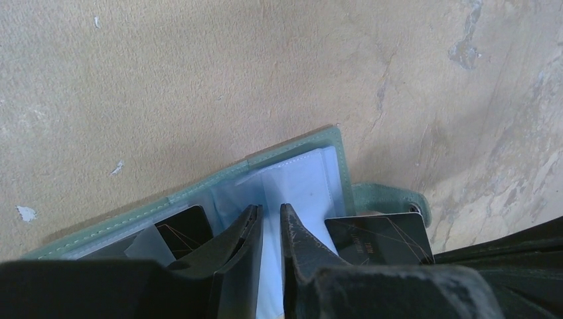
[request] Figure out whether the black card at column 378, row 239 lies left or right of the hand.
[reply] right
